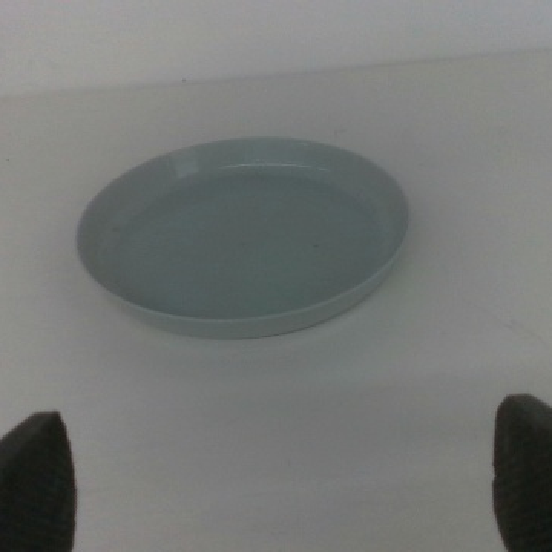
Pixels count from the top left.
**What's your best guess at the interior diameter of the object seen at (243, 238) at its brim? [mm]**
183

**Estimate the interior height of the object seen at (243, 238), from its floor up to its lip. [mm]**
15

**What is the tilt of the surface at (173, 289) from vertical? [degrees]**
90

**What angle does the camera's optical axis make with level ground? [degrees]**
36

